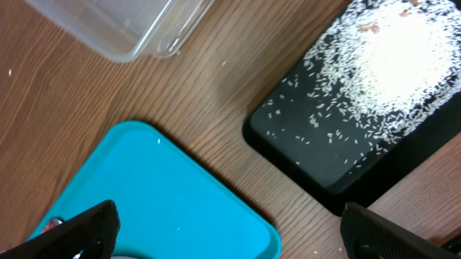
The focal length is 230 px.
Input: With pixel x increasing to the right, is the image centre's x minus the black tray at <357, 185>'s x-coordinate negative or positive?
Output: negative
Input: The black tray at <357, 185> should sit in the middle of the final image. Trimming is not allowed, only adding canvas: which side, left or right?
Output: right
